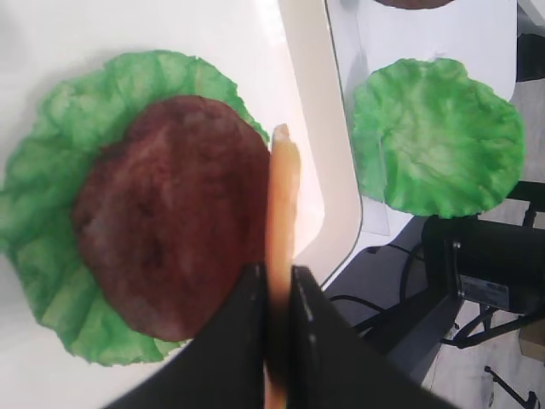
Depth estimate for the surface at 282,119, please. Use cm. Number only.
24.3
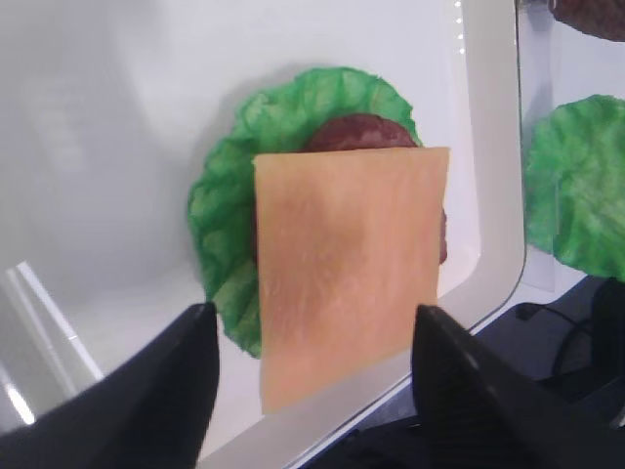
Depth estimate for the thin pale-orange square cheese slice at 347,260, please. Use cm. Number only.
16.3
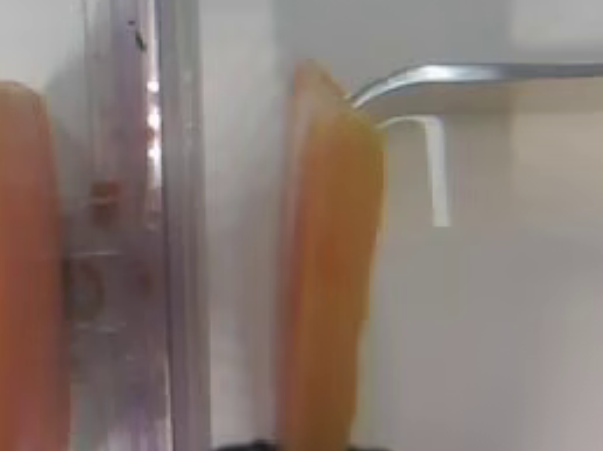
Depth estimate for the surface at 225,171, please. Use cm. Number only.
23.7
